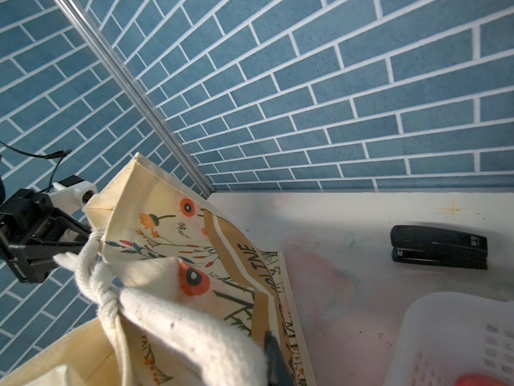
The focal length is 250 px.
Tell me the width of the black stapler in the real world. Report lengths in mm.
49 millimetres

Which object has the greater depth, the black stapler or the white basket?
the black stapler

